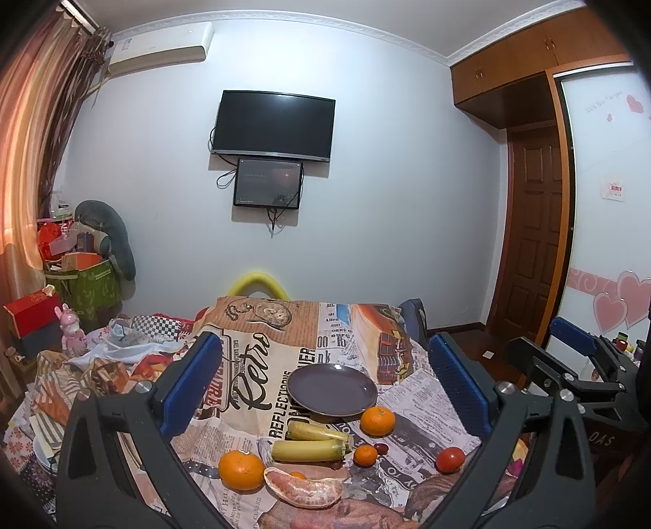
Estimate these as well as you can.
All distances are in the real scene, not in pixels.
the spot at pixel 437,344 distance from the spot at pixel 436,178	1.91 meters.
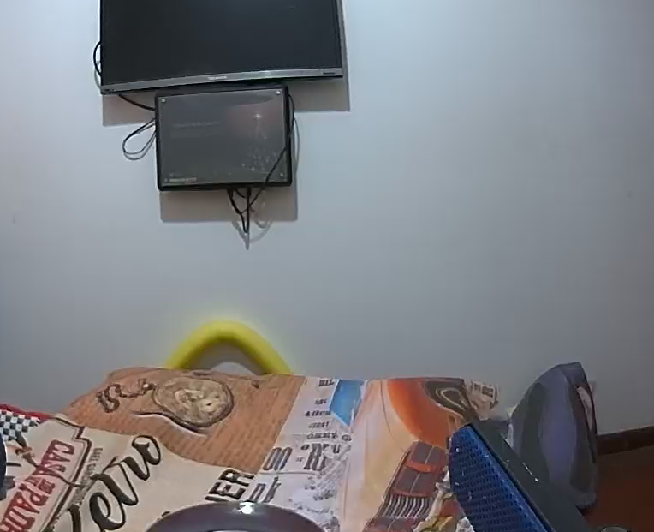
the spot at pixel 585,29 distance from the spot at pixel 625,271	0.82 meters.
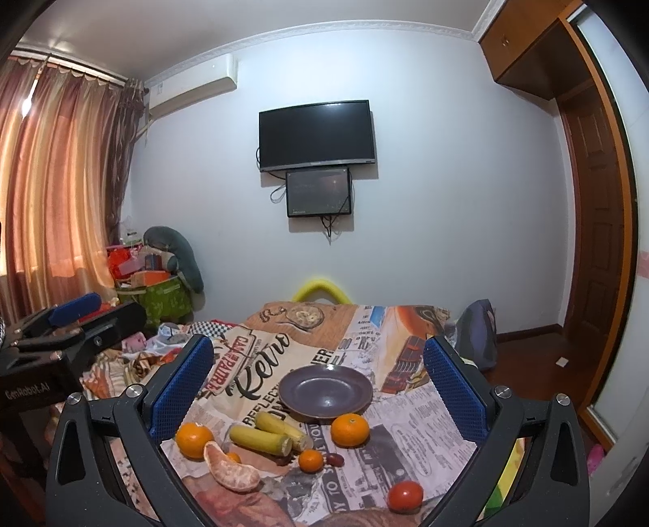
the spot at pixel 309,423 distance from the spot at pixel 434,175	1.52 meters.
